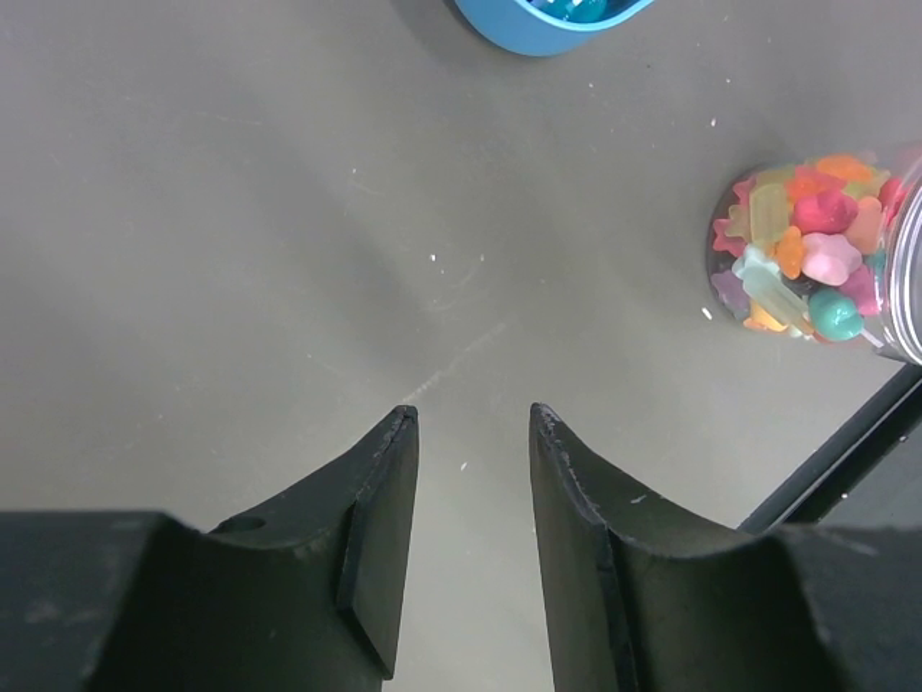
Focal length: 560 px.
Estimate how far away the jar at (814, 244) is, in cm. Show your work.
Actual span: about 7.9 cm
Edge pixels: (814, 159), (814, 340)
Apparent span = 340 - 159 = 181 px
Distance from the camera = focal length * actual span / apparent span = 560 * 7.9 / 181 = 24.4 cm
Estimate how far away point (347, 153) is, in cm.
21.3
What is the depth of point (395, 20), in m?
0.210
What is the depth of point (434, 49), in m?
0.216
